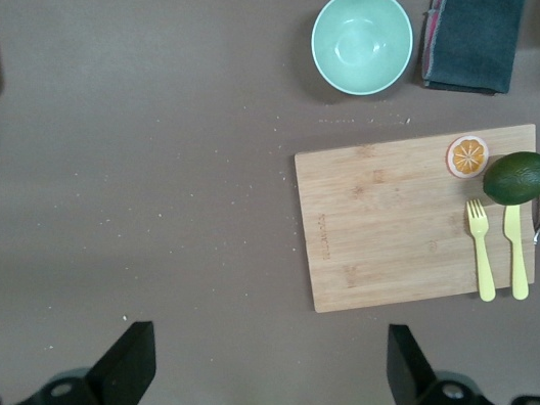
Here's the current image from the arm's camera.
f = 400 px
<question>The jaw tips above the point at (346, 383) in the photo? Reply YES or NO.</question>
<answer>YES.</answer>
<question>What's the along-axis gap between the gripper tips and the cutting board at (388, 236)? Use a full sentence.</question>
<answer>Only counting the approach direction, the cutting board at (388, 236) is forward of the fingertip plane by 39.1cm.</answer>
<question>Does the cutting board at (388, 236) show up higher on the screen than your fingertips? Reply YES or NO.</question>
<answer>YES.</answer>
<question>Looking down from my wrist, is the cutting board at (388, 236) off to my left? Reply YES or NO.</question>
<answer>NO.</answer>
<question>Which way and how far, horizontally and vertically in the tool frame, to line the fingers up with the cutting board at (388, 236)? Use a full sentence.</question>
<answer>Aligning the claw with the cutting board at (388, 236) in the tool frame takes 13.7cm to the right and 5.2cm down.</answer>
